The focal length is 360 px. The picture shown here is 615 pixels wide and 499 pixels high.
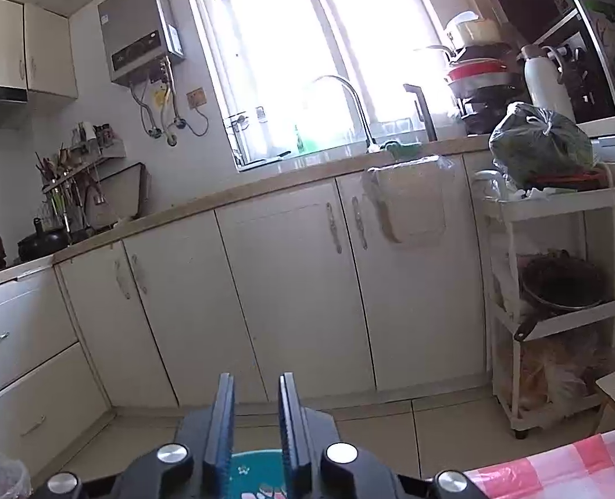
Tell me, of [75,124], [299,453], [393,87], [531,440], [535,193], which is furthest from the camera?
[75,124]

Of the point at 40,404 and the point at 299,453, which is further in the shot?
the point at 40,404

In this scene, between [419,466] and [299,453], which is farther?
[419,466]

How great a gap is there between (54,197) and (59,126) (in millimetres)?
459

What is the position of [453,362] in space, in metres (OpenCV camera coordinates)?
(0.463, 0.334, 1.010)

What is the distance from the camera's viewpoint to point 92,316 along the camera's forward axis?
1.186 meters

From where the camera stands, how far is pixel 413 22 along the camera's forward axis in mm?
1397

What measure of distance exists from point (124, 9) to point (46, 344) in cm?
160.7

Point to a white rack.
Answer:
(575, 320)

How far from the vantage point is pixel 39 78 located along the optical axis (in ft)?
4.257

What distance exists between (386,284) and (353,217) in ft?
0.688

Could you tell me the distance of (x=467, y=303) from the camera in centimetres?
96.8

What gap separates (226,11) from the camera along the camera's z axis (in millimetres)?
1508

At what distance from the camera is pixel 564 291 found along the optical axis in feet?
2.452

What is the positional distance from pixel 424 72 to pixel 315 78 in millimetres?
489

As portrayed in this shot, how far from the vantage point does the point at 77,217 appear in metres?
1.549

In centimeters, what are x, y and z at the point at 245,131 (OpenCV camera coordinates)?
(-27.3, -55.8, 159.6)

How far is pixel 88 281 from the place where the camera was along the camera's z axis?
1.156m
